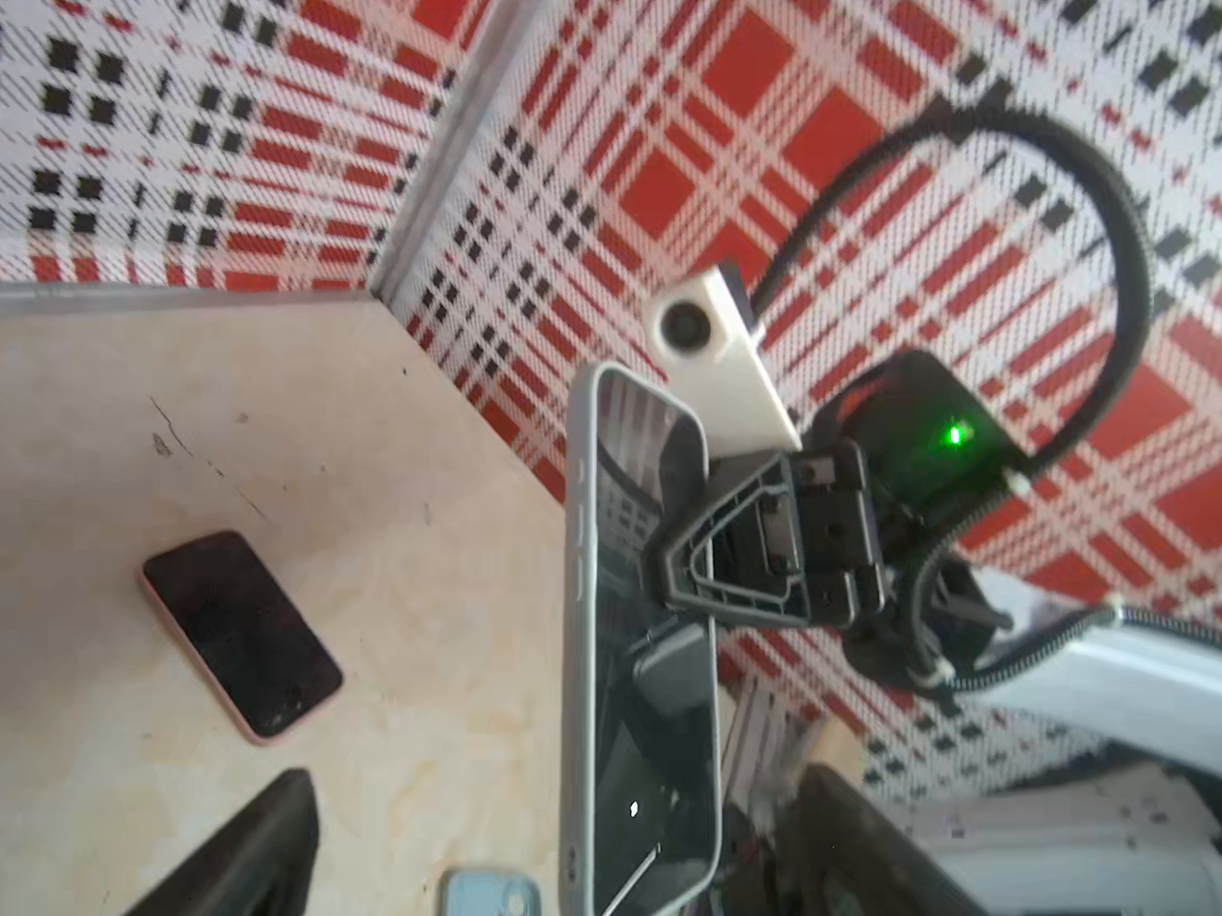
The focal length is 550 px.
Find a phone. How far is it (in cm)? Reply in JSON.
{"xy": [253, 646], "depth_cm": 38.5}
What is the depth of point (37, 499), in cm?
37.2
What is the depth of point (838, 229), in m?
0.567
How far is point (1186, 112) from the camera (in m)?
0.440
